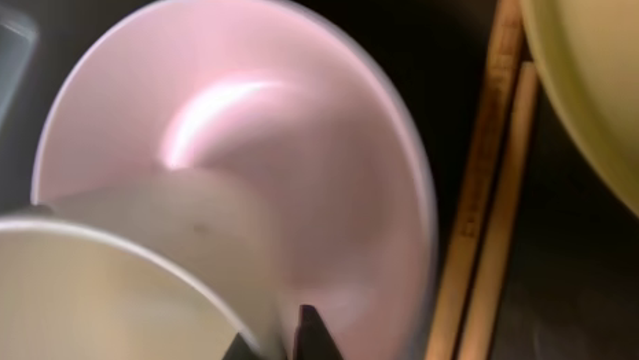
- From the camera, how far is pixel (620,113)? Reply in plain English.
- From the lens, pixel (620,113) is about 12.1 centimeters away.
- How distant is pixel (598,280) from pixel (101,98)? Reply in plain English.
- A string stretched from pixel (101,98) to pixel (598,280) would measure 15.3 centimeters.
- What's the depth to pixel (101,98)? Reply in plain English.
- Looking through the camera, pixel (101,98) is about 13.2 centimeters away.
- Between pixel (531,359) and pixel (527,46), what's the distance? Reply in plain English.
- Measured point to point, pixel (531,359) and pixel (527,46) are 9.0 centimeters apart.
- How far away does pixel (598,280) sit from the point where this was shot? Reply in plain English.
- Along the camera's viewing axis, pixel (598,280) is 12.9 centimeters out.
- What's the distance between pixel (154,59) and pixel (238,98)? Reply in plain English.
- Pixel (154,59) and pixel (238,98) sit about 3.0 centimeters from each other.
